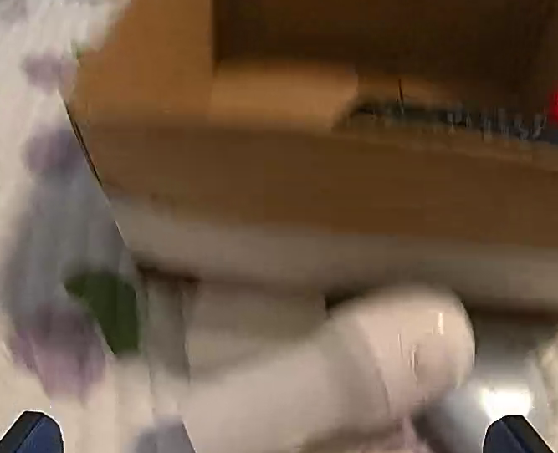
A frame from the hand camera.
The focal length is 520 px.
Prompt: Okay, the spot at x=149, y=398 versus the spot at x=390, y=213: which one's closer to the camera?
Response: The spot at x=390, y=213.

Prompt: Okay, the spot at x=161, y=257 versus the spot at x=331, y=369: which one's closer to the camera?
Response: The spot at x=331, y=369.

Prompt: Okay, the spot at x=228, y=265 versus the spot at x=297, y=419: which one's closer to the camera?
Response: The spot at x=297, y=419.

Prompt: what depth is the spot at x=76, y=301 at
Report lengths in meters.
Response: Around 0.207m.

